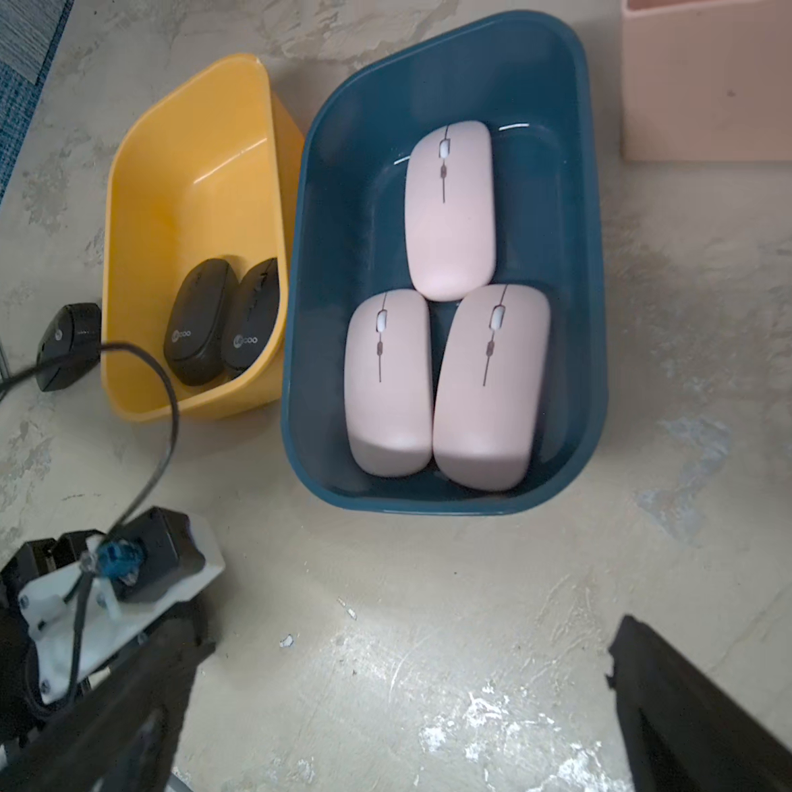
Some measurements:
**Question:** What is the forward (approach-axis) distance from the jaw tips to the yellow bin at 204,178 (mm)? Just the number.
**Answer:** 393

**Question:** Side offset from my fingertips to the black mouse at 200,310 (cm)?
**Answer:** 15.9 to the left

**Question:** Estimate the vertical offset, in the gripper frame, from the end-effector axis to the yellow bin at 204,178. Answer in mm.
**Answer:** 72 up

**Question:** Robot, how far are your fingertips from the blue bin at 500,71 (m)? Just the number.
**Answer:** 0.289

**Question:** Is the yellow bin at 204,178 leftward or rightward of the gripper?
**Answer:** left

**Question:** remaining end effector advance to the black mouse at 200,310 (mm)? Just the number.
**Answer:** 283

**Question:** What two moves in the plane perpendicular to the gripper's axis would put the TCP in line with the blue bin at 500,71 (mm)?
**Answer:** 55 to the right; 130 up

